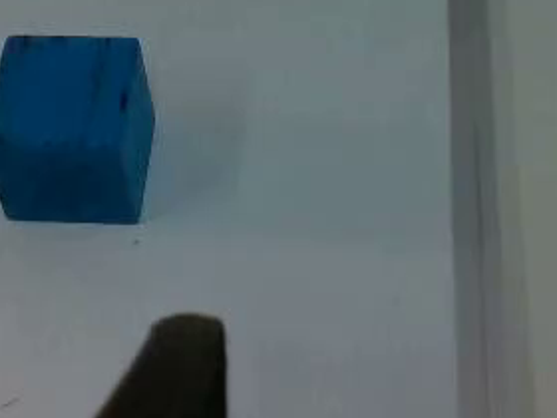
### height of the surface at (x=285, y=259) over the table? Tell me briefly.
It's 0.0 centimeters up.

